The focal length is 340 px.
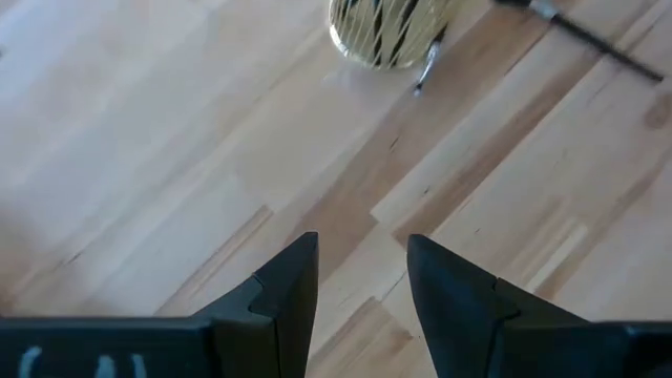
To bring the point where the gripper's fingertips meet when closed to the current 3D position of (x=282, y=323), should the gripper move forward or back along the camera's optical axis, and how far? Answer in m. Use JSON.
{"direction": "back", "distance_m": 0.050}

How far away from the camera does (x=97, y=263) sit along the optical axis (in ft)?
0.73

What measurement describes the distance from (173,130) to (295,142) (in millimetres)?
83

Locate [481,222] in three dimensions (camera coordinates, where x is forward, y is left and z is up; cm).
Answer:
(25.1, -10.5, -2.1)

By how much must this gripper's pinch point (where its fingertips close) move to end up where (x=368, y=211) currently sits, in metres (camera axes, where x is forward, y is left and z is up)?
(0.133, -0.011, 0.006)

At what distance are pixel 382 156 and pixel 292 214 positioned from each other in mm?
76

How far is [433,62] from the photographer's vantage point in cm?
24.8

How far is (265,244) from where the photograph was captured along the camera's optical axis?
234 millimetres

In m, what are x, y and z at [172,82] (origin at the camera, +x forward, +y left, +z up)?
(0.230, 0.113, 0.075)

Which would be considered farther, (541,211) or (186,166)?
(541,211)

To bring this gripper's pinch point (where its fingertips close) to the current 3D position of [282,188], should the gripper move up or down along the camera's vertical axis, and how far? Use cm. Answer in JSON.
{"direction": "up", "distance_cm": 2.2}

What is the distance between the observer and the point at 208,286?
0.23m

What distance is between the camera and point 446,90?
0.25m

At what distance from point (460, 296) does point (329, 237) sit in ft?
0.56

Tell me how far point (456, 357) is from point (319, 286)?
0.560 feet

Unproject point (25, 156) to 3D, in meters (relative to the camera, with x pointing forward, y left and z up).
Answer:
(0.218, 0.203, 0.023)

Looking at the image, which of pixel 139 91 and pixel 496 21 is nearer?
pixel 139 91

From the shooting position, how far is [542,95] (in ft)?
0.84

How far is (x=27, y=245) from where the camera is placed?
0.715 feet

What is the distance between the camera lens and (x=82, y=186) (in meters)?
0.22

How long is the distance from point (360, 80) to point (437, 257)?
0.605 ft

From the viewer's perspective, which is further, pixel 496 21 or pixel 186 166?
pixel 496 21

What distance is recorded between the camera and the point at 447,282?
0.08 meters

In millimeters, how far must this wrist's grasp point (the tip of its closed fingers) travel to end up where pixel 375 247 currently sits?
135

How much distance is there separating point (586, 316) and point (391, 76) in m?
0.24
